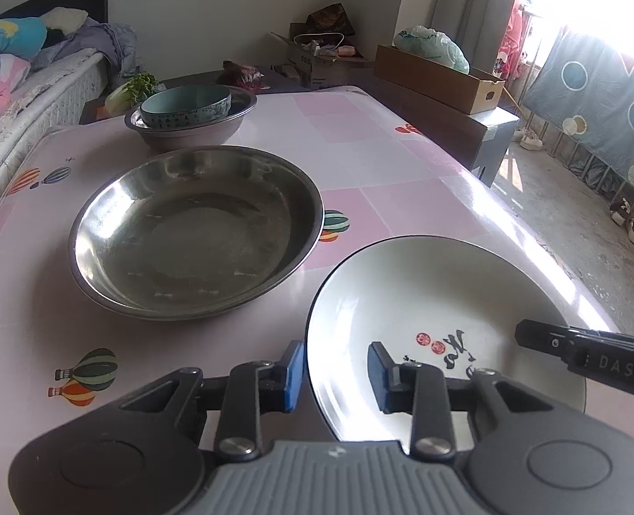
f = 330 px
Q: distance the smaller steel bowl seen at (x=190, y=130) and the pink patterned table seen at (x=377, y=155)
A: 226 millimeters.
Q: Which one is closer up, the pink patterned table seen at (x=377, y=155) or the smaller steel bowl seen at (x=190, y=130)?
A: The smaller steel bowl.
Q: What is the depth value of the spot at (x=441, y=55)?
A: 926 millimeters.
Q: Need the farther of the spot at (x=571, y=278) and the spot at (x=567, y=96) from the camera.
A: The spot at (x=567, y=96).
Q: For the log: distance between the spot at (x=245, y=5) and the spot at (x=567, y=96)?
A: 2166 millimeters.
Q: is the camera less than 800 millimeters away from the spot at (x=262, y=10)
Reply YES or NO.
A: NO.
